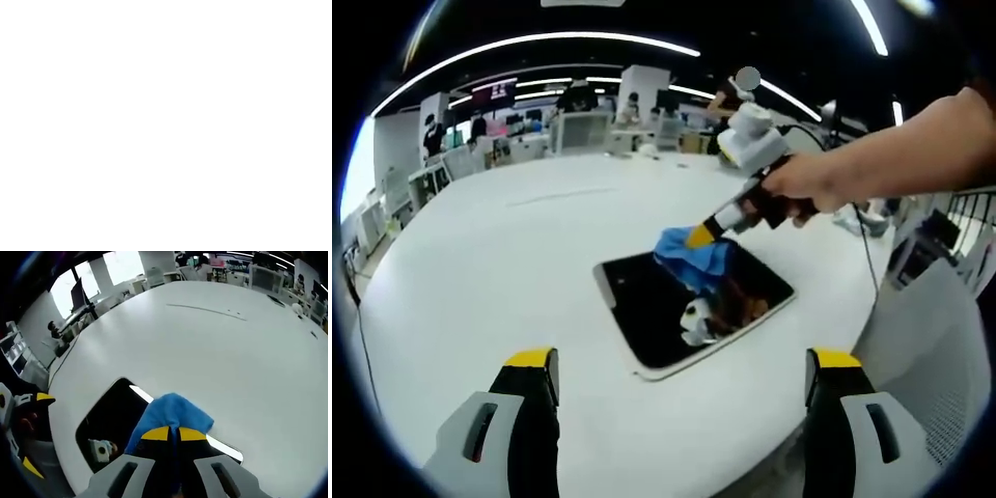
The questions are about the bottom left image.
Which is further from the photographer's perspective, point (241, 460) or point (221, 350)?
point (221, 350)

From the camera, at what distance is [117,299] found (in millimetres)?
3731

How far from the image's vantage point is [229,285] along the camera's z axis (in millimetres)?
530

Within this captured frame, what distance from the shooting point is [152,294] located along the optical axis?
1.952 feet

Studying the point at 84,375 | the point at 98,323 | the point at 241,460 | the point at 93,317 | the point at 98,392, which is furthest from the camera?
the point at 93,317

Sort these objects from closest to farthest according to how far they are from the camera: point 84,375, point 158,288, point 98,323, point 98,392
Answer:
point 98,392 → point 84,375 → point 98,323 → point 158,288

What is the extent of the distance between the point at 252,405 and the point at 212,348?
12.4cm

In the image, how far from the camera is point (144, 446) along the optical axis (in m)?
0.071

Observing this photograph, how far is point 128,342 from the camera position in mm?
279

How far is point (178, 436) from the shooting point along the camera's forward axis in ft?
0.302

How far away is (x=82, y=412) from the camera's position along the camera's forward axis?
0.601 ft

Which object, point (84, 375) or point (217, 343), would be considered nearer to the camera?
point (217, 343)

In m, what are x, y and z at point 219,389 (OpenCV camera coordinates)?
(0.079, 0.021, 0.150)

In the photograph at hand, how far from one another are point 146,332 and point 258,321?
0.328 metres

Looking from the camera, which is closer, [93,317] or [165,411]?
[165,411]

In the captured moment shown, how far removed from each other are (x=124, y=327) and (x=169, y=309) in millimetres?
162

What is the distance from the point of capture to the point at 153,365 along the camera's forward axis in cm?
20.8

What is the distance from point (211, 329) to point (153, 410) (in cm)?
21.3

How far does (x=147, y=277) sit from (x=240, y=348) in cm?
347.9

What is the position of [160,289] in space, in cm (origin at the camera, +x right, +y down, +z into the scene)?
(-3.1, -58.1, 64.3)

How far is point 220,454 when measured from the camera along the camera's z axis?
9.6cm

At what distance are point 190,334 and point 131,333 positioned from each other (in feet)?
0.558

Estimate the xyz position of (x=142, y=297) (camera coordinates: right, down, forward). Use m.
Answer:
(-0.135, -0.472, 0.592)
